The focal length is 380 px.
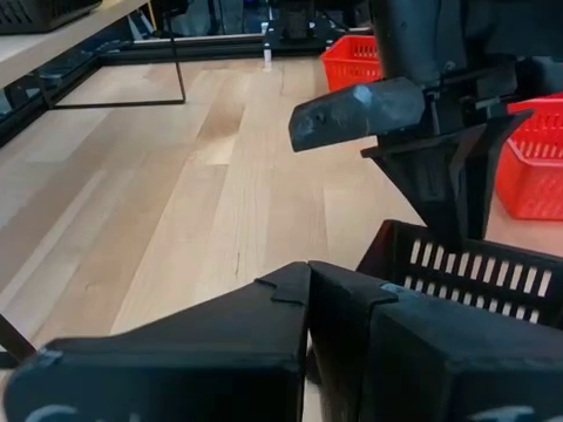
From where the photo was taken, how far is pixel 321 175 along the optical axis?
360 mm

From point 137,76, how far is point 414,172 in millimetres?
569

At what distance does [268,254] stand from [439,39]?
175 millimetres

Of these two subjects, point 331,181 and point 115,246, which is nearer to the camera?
point 115,246

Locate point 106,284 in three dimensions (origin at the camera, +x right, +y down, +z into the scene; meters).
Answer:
(-0.124, 0.052, 0.264)

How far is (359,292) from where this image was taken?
0.237 feet

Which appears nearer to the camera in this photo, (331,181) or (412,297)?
(412,297)

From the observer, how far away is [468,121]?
17.5 centimetres

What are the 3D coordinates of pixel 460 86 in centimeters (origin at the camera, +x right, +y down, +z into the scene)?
(7.8, -5.5, 16.8)

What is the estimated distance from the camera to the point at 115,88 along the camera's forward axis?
0.58 m

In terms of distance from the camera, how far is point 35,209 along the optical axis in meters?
0.34

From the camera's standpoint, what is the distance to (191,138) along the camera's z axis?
0.43m

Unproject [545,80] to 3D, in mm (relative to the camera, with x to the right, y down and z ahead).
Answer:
(144, -71, 208)

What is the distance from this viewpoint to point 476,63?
0.557 feet

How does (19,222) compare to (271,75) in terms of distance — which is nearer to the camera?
(19,222)

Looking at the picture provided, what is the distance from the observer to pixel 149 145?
0.42 m

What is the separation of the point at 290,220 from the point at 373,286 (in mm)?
233

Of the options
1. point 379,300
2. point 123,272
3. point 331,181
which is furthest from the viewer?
point 331,181

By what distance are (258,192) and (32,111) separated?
381 mm

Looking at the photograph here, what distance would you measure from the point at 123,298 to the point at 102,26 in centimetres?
22.1

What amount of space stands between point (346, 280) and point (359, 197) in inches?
10.02

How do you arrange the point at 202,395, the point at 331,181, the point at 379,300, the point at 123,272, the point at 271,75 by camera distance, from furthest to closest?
the point at 271,75 → the point at 331,181 → the point at 123,272 → the point at 379,300 → the point at 202,395

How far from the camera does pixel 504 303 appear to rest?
0.22 m
